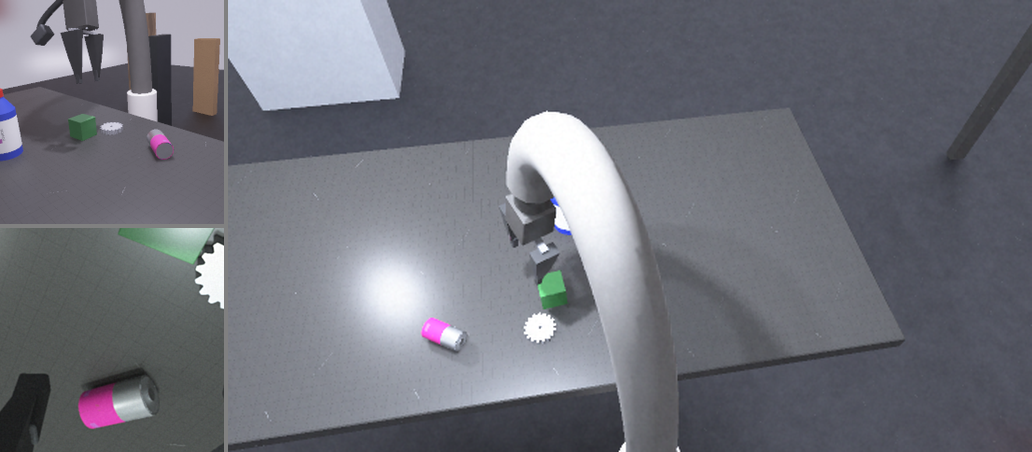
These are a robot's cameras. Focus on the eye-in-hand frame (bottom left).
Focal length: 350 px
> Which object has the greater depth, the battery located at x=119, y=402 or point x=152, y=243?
The battery located at x=119, y=402.
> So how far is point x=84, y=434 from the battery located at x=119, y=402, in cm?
11.0 centimetres.
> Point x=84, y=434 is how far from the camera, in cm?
37.8 centimetres.
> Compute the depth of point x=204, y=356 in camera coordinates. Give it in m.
0.274 metres.
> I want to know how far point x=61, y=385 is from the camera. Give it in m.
0.331 metres.
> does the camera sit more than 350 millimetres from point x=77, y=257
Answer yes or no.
No.
